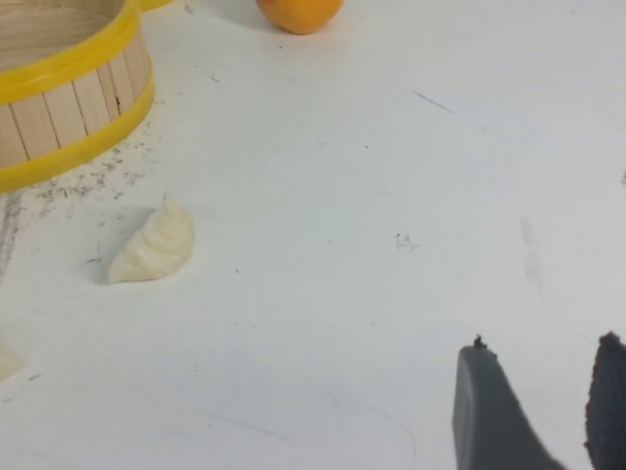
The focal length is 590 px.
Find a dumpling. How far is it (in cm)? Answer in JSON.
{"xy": [156, 253], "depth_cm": 29.4}
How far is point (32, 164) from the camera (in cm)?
34.5
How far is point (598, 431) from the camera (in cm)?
10.7
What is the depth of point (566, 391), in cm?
24.8
